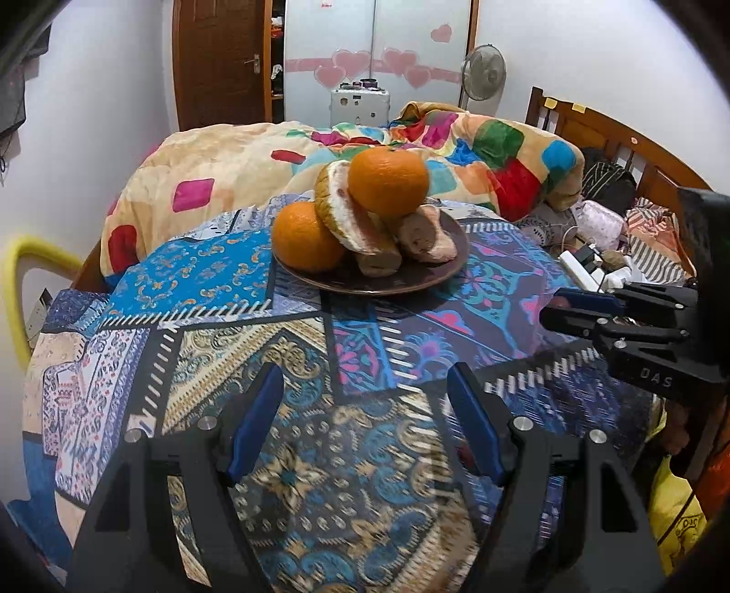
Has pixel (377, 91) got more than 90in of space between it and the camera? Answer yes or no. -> no
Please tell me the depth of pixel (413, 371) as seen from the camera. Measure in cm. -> 17.8cm
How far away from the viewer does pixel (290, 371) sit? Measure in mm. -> 175mm
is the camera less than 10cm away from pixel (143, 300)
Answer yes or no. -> no
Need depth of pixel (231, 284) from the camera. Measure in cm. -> 23.6cm
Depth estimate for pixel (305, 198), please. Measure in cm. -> 44.4cm
